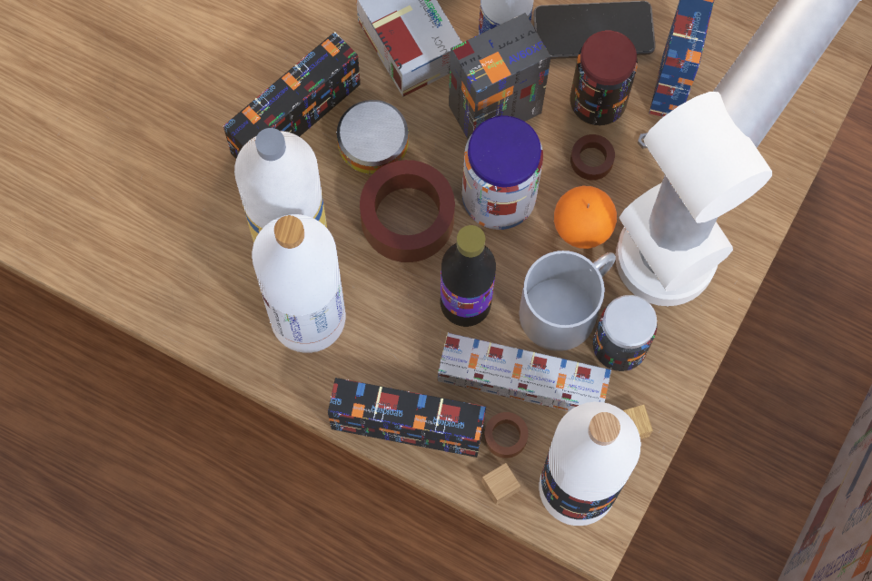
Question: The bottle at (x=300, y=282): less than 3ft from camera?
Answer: no

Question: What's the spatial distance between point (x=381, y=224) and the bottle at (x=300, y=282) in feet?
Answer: about 0.8ft

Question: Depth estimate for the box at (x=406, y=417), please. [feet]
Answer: about 6.4ft

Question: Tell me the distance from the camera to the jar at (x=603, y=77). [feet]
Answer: about 6.6ft

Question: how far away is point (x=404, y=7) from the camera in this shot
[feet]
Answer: about 6.9ft

